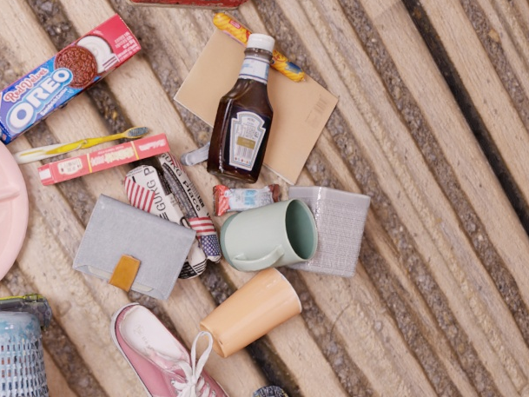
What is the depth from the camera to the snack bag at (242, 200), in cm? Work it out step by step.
Opposite edges: (213, 199), (280, 199)
Real span across the view ≈ 9.0 cm
Span in pixels = 280 − 213 = 67 px
Focal length ≈ 800 px
Distance = focal length × real span / span in pixels = 800 × 9.0 / 67 = 107.5 cm
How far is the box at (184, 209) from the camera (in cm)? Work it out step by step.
Opposite edges: (138, 162), (206, 266)
Real span across the view ≈ 16.4 cm
Span in pixels = √((206 − 138)² + (266 − 162)²) = 124 px
Distance = focal length × real span / span in pixels = 800 × 16.4 / 124 = 105.8 cm
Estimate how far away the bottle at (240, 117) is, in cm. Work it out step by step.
Opposite edges: (262, 33), (230, 180)
Real span across the view ≈ 20.0 cm
Span in pixels = √((262 − 230)² + (180 − 33)²) = 150 px
Distance = focal length × real span / span in pixels = 800 × 20.0 / 150 = 106.7 cm
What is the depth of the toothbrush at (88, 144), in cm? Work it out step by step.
Opposite edges: (15, 159), (149, 129)
Real span across the view ≈ 17.4 cm
Span in pixels = √((149 − 15)² + (159 − 129)²) = 137 px
Distance = focal length × real span / span in pixels = 800 × 17.4 / 137 = 101.6 cm
